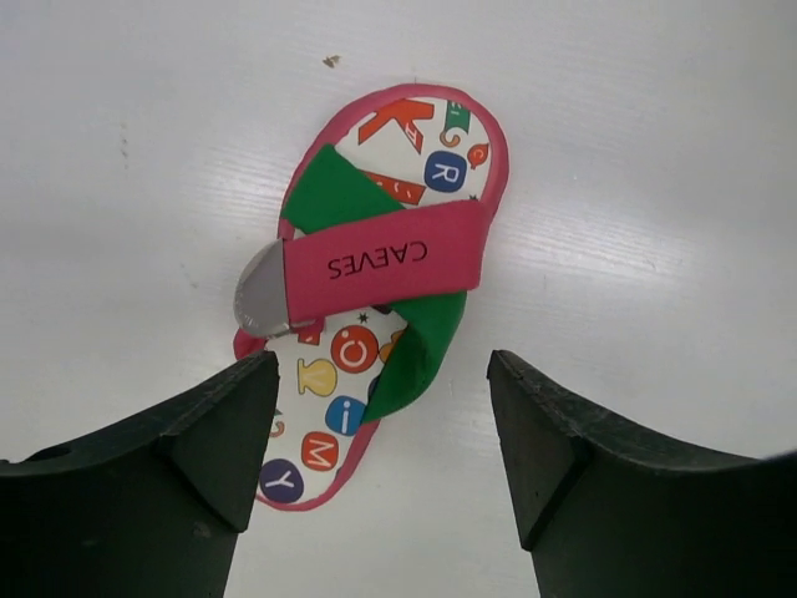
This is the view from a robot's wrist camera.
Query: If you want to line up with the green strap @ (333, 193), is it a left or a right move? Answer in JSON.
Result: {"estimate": "left"}
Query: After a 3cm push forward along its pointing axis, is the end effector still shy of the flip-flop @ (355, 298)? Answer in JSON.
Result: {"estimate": true}
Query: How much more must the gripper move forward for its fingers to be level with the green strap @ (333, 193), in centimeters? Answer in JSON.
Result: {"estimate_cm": 12}
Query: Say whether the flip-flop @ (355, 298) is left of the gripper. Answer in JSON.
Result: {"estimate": true}
